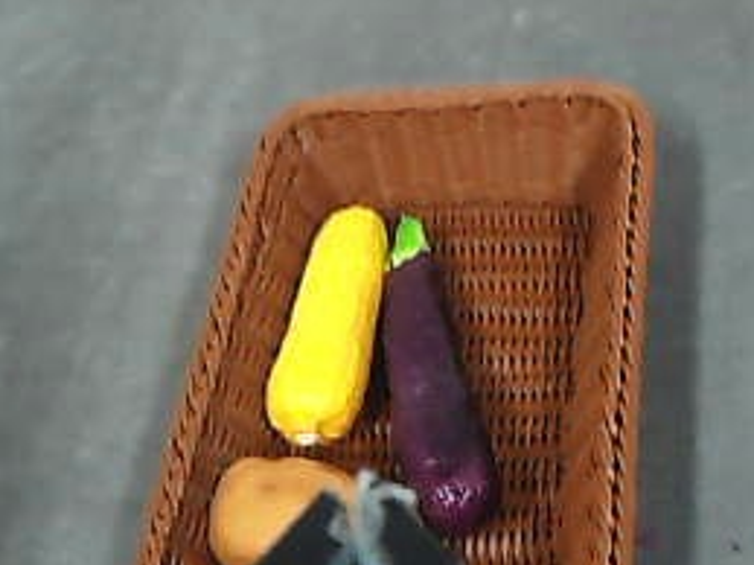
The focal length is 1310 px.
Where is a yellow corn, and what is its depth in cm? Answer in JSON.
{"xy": [324, 365], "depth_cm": 56.1}
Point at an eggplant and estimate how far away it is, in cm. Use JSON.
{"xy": [441, 444], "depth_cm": 52.8}
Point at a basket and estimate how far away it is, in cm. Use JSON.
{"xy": [525, 182], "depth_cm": 64.8}
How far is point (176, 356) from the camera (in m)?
0.656
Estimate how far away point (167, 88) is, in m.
0.782
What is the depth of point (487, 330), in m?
0.612
